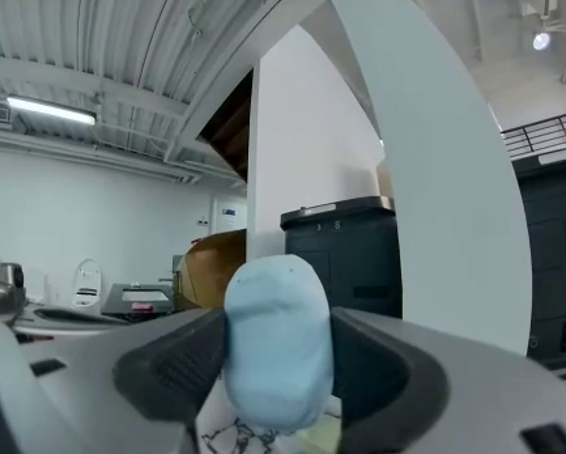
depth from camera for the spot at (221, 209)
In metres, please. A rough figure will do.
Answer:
Approximately 4.0 meters
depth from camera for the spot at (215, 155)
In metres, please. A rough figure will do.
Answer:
Approximately 2.8 meters
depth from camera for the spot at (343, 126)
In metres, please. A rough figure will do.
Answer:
Approximately 2.1 meters
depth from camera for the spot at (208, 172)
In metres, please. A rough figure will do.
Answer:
Approximately 3.3 meters
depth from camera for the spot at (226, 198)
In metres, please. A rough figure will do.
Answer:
Approximately 4.1 meters
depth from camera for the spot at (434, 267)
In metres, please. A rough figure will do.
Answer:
Approximately 0.3 meters
